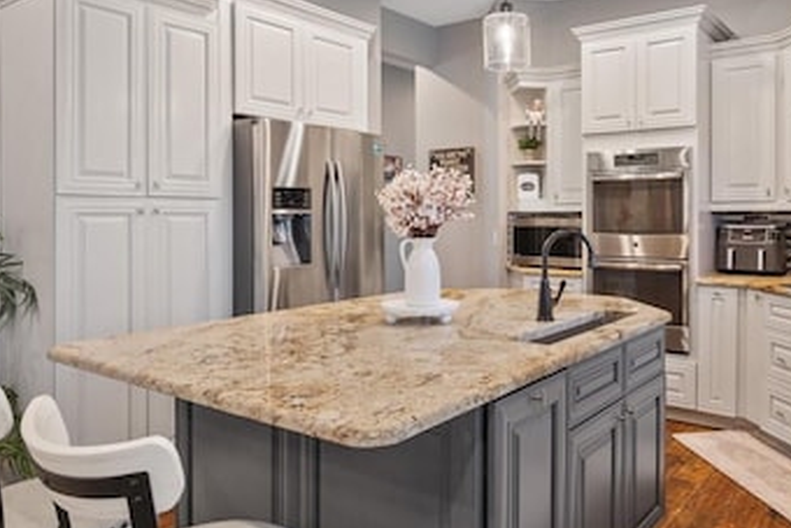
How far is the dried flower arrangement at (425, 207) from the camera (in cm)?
220.1
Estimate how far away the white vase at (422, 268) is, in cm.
227.7
